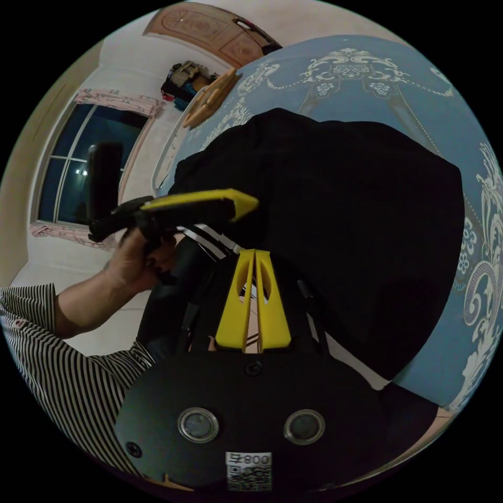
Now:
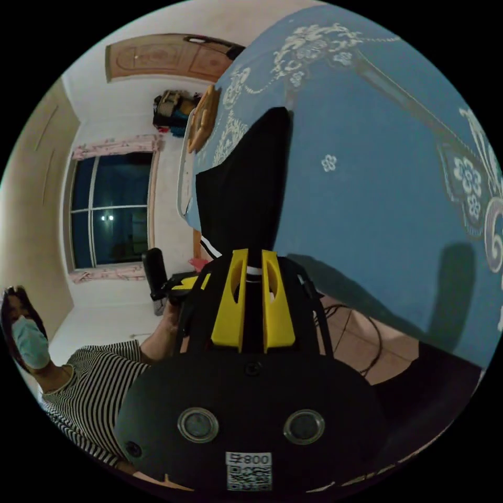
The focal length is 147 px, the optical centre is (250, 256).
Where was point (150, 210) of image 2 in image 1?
[124, 175]
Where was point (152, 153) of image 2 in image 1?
[147, 118]
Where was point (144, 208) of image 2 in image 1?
[120, 172]
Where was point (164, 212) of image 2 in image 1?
[138, 181]
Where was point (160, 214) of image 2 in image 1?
[133, 181]
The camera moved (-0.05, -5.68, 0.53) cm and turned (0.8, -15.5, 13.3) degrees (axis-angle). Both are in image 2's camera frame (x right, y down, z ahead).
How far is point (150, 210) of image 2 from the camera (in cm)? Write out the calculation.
In image 1: (124, 175)
Lens distortion: too large to triangulate
Depth ≈ 378.1 cm
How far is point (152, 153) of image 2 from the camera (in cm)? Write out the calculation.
In image 1: (147, 118)
Lens distortion: too large to triangulate
Depth ≈ 337.5 cm
